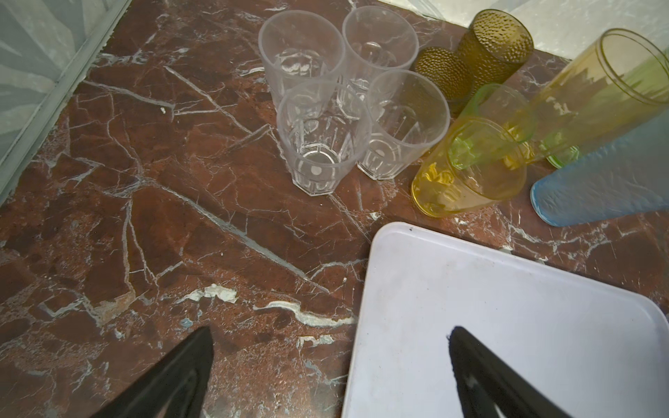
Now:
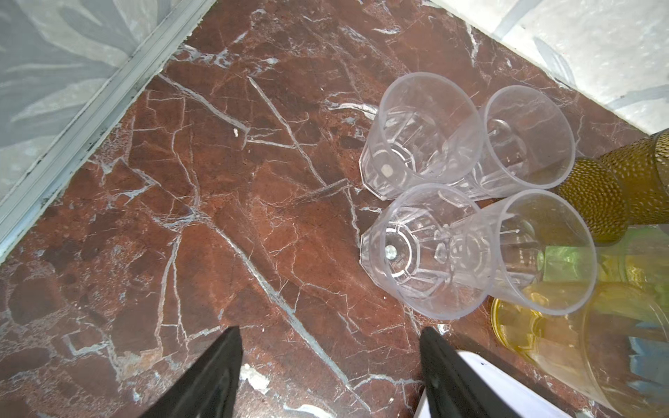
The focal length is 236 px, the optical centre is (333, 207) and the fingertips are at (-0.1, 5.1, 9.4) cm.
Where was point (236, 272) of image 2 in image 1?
[188, 215]
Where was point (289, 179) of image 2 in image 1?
[218, 135]
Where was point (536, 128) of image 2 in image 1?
[393, 37]
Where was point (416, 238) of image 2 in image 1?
[335, 152]
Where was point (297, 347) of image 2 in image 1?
[254, 260]
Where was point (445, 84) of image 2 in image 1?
[308, 16]
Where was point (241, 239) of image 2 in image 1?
[186, 189]
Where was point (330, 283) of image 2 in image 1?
[272, 204]
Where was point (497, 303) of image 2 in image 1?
[414, 187]
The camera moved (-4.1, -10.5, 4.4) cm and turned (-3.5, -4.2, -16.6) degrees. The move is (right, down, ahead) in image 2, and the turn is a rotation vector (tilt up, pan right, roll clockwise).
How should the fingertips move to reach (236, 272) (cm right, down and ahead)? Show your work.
Same point in image 1: (188, 215)
Lens distortion: small
Corrected for the turn = (188, 215) rotated by (3.5, 4.2, 16.6) degrees = (216, 163)
Parallax in y = 163 − 272 = -109 px
Pixels from centre = 163 − 207 = -44 px
Depth = (focal length × move down − pixels from centre × move ahead) / parallax = (236 × (-10.5) − (-44) × 4.4) / (-109) = (-2478 − (-193.6)) / (-109) = -2284.4 / (-109) = 21.0 cm
Right of the camera ≈ -8.6 cm
Down from the camera ≈ 5.4 cm
Offset = (right, down, depth) − fingertips = (-8.6, 5.4, 21.0) − (-0.1, 5.1, 9.4) = (-8.5, 0.3, 11.6) cm
Between the fingers? no
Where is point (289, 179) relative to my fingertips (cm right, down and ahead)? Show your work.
Same point in image 1: (218, 135)
Lens distortion: small
Corrected for the turn = (218, 135) rotated by (3.5, 4.2, 16.6) degrees = (263, 94)
Parallax in y = 94 − 179 = -85 px
Pixels from centre = 94 − 207 = -113 px
Depth = (focal length × move down − pixels from centre × move ahead) / parallax = (236 × (-10.5) − (-113) × 4.4) / (-85) = (-2478 − (-497.2)) / (-85) = -1980.8 / (-85) = 23.3 cm
Right of the camera ≈ -4.4 cm
Down from the camera ≈ -2.6 cm
Offset = (right, down, depth) − fingertips = (-4.4, -2.6, 23.3) − (-0.1, 5.1, 9.4) = (-4.3, -7.7, 13.9) cm
Between the fingers? no
